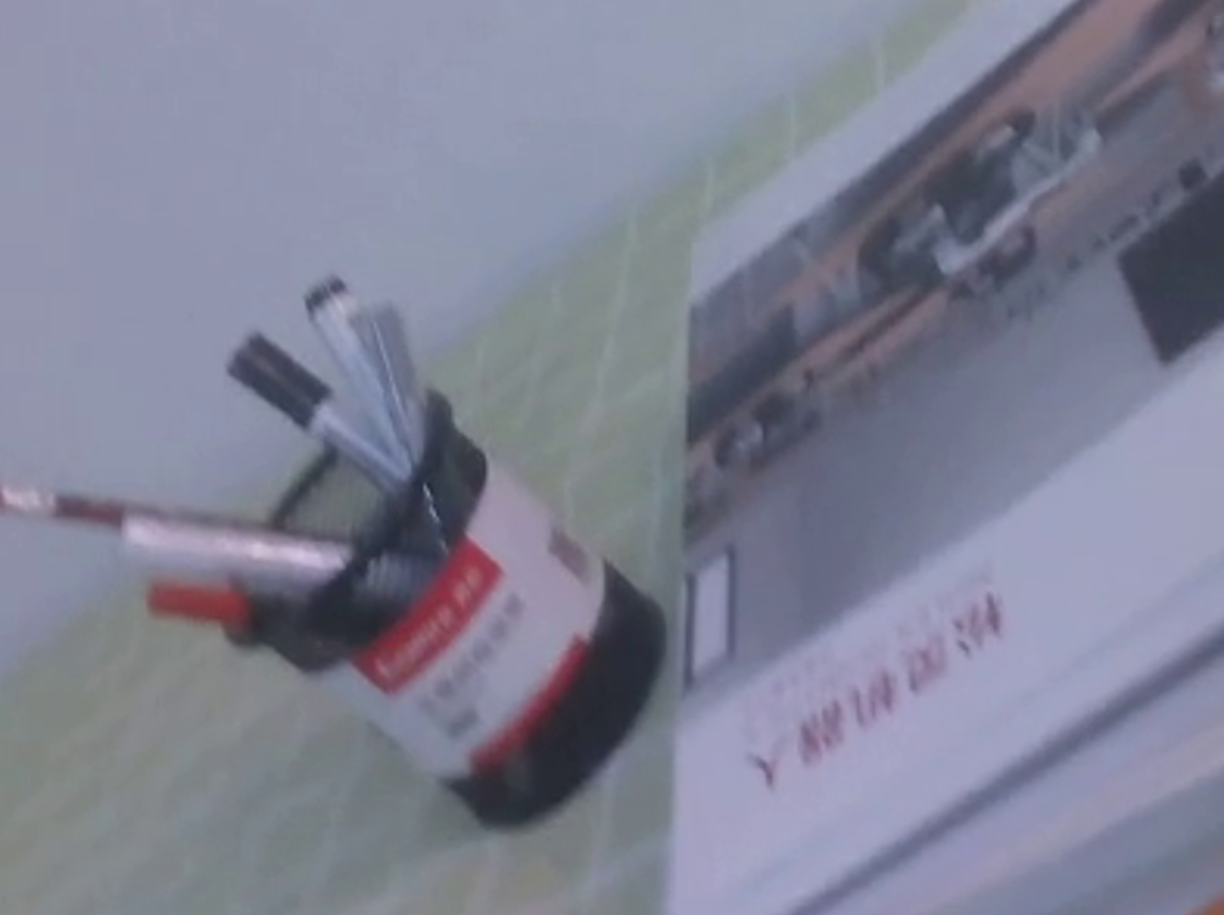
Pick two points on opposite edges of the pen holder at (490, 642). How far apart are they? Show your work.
Real size ≈ 12.9 cm
Edge pixels: (298, 481), (595, 769)
Size in pixels = √((595 - 298)² + (769 - 481)²) = 414 px
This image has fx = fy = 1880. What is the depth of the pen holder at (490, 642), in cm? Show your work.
Depth = focal length · real size / size in pixels = 1880 · 12.9 / 414 = 58.6 cm
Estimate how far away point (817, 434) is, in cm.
46.2
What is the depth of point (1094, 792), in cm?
32.8
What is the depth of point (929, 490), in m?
0.41
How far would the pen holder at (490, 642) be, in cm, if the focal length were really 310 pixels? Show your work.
Depth = focal length · real size / size in pixels = 310 · 12.9 / 414 = 9.7 cm
